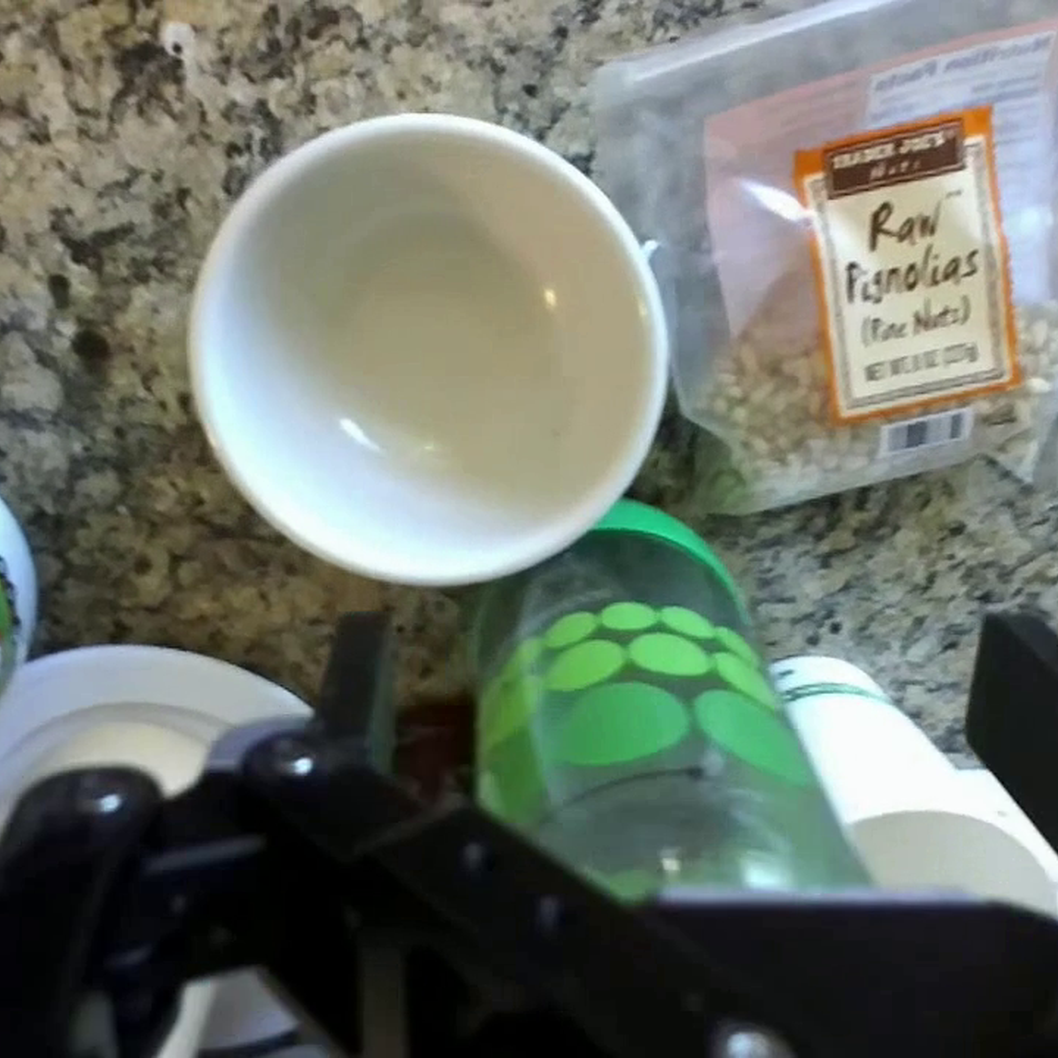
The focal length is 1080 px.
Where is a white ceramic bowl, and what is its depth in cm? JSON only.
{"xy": [429, 351], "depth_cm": 34.9}
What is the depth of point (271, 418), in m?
0.324
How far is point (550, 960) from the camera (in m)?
0.080
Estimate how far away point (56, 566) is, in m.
0.391
